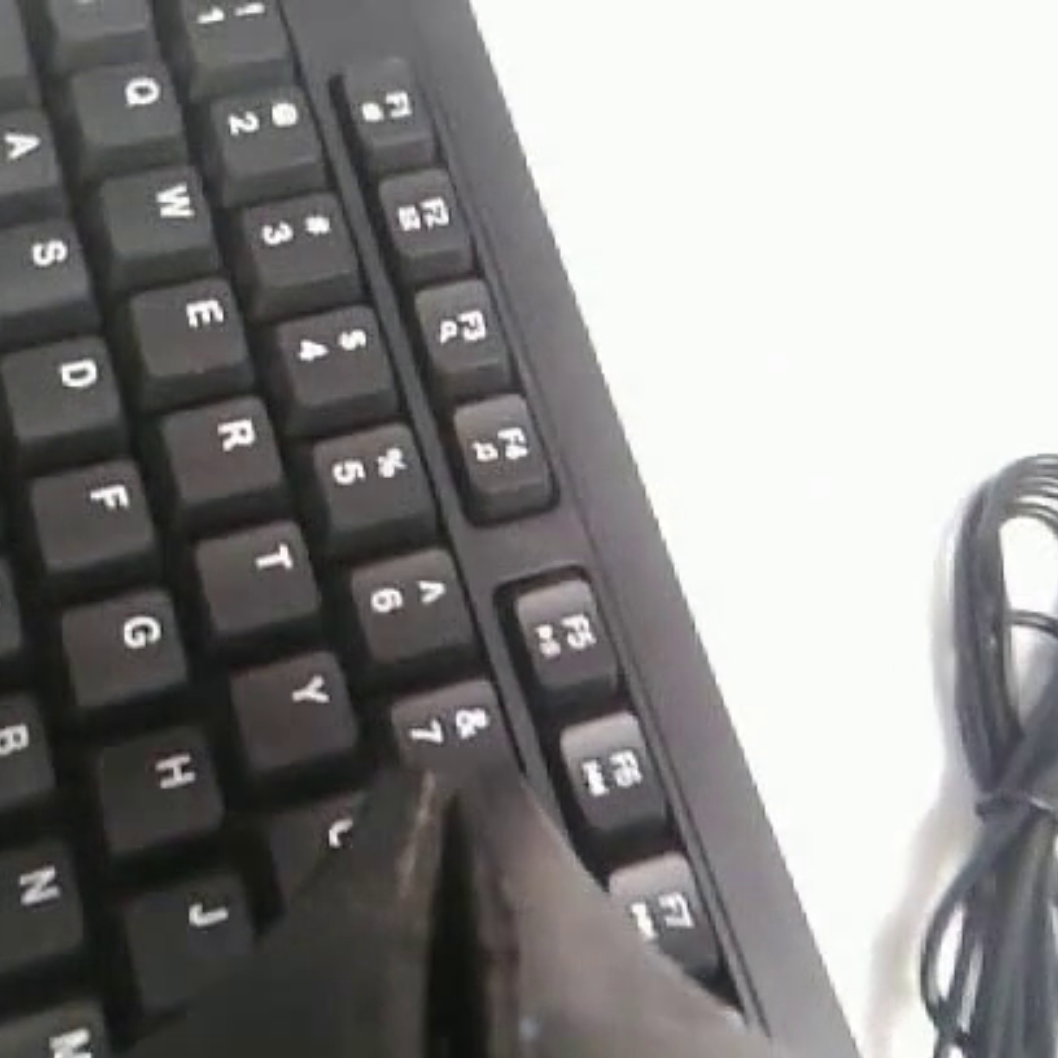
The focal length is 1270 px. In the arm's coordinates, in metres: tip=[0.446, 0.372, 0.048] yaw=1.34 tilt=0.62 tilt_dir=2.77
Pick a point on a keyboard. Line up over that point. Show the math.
Keyboard: pixel (120, 465)
Where the gripper would land: (406, 926)
Gap right in the picture ≈ -0.040 m
Gap up in the picture ≈ 0.060 m
Picture right, in the arm's axes = (cos(yaw), sin(yaw)) = (cos(1.34), sin(1.34)) = (0.229, 0.973)
Picture up, in the arm's axes = (-sin(yaw), cos(yaw)) = (-0.973, 0.229)
Move = gap right × picture right + gap up × picture up = -0.040 × (0.229, 0.973) + 0.060 × (-0.973, 0.229) = (-0.068, -0.025) m
Target = tip + move = (0.446, 0.372) + (-0.068, -0.025) = (0.378, 0.347) m
Distance to move = √((-0.068)² + (-0.025)²) = 0.072 m
Lined up before the move (within 0.02 m)? 0.072 ≥ 0.02, so no
